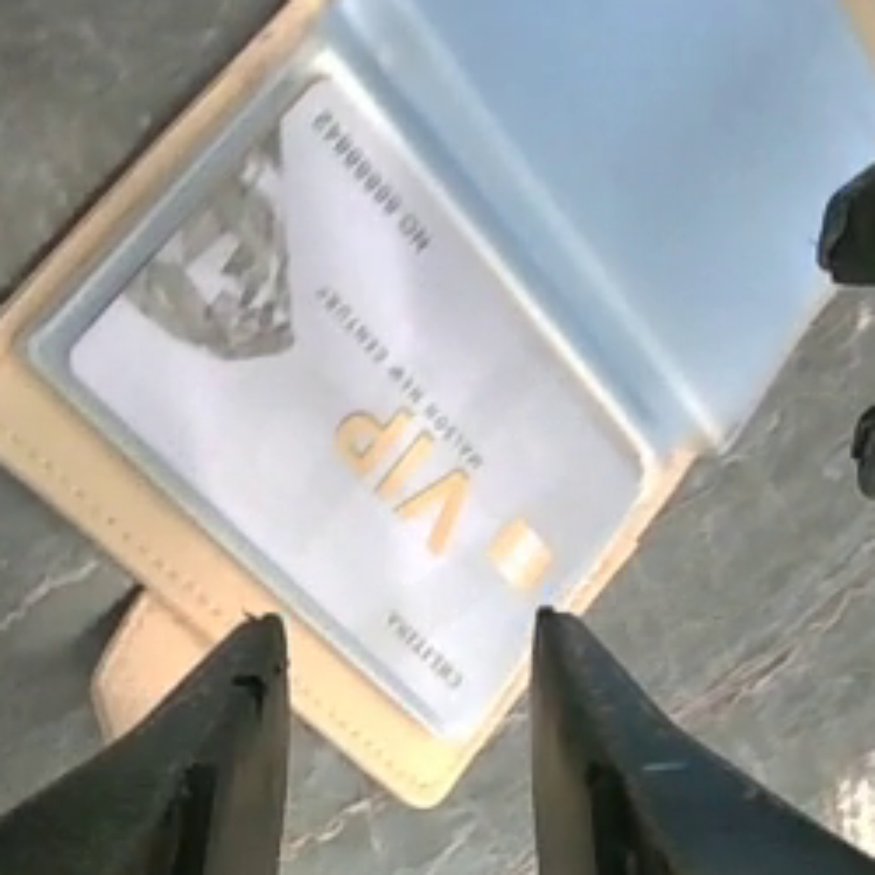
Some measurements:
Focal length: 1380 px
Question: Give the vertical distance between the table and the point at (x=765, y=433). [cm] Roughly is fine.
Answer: 0 cm

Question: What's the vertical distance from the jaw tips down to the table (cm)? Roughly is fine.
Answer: 6 cm

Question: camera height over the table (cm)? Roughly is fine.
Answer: 18 cm

